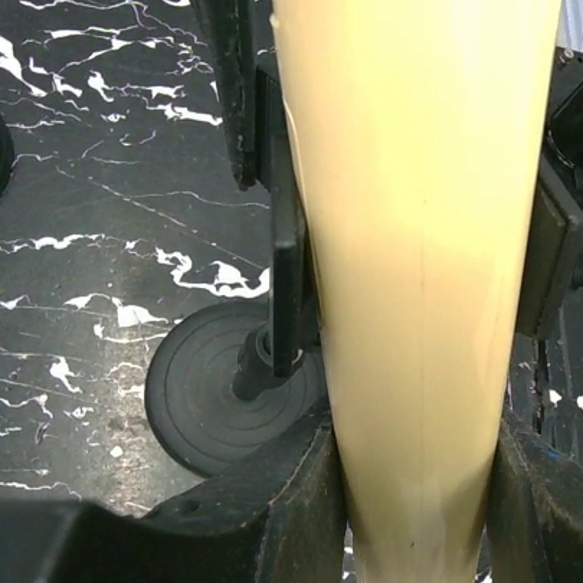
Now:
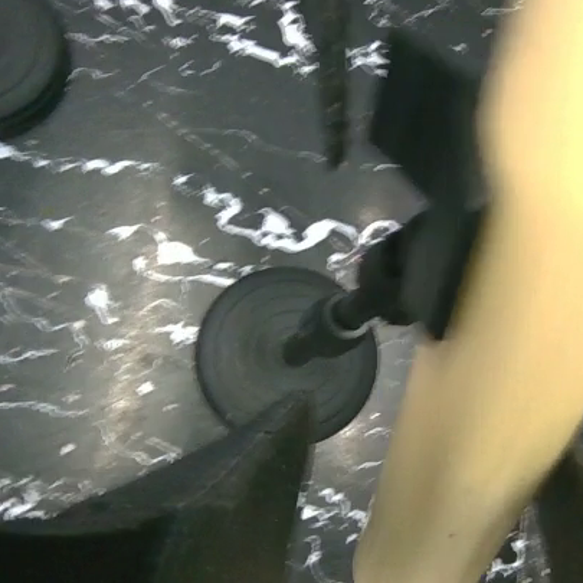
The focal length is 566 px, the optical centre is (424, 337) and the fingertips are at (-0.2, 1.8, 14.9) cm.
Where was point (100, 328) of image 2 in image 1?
[63, 400]
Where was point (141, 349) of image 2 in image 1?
[107, 414]
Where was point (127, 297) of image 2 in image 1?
[88, 365]
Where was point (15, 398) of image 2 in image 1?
out of view
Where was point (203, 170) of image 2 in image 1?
[151, 234]
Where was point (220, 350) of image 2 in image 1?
[171, 395]
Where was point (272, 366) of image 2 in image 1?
[226, 404]
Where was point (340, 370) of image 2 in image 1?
[290, 398]
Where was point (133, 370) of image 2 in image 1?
[101, 436]
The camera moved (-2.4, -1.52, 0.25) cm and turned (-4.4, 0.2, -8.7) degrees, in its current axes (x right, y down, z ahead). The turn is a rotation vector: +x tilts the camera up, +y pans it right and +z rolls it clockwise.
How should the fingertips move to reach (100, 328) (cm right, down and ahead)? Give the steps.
Same point in image 1: (63, 400)
Lens distortion: small
With the camera's turn undone = (63, 400) rotated by (4.4, -0.2, 8.7) degrees = (59, 301)
Disparity in x = 59 − 100 = -41 px
Pixels from centre = 59 − 424 = -365 px
Depth = (focal length × move right − pixels from centre × move ahead) ÷ disparity = (566 × (-2.4) − (-365) × 0.25) ÷ (-41) = (-1358.4 − (-91.25)) ÷ (-41) = -1267.15 ÷ (-41) = 30.9 cm
Right of the camera ≈ -17.9 cm
Down from the camera ≈ -0.5 cm
Offset = (right, down, depth) − fingertips = (-17.9, -0.5, 30.9) − (-0.2, 1.8, 14.9) = (-17.7, -2.3, 16.0) cm
Is that point where the fingertips would close? no
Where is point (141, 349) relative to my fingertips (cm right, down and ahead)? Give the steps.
Same point in image 1: (107, 414)
Lens distortion: small
With the camera's turn undone = (107, 414) rotated by (4.4, -0.2, 8.7) degrees = (101, 322)
Disparity in x = 101 − 141 = -40 px
Pixels from centre = 101 − 424 = -323 px
Depth = (focal length × move right − pixels from centre × move ahead) ÷ disparity = (566 × (-2.4) − (-323) × 0.25) ÷ (-40) = (-1358.4 − (-80.75)) ÷ (-40) = -1277.65 ÷ (-40) = 31.9 cm
Right of the camera = (x − centre x) × depth ÷ focal length = (141 − 424) × 31.9 ÷ 566 = -15.9 cm
Down from the camera = (y − centre y) × depth ÷ focal length = (349 − 337) × 31.9 ÷ 566 = 0.7 cm
Offset = (right, down, depth) − fingertips = (-15.9, 0.7, 31.9) − (-0.2, 1.8, 14.9) = (-15.7, -1.1, 17.0) cm
Is that point where the fingertips would close? no
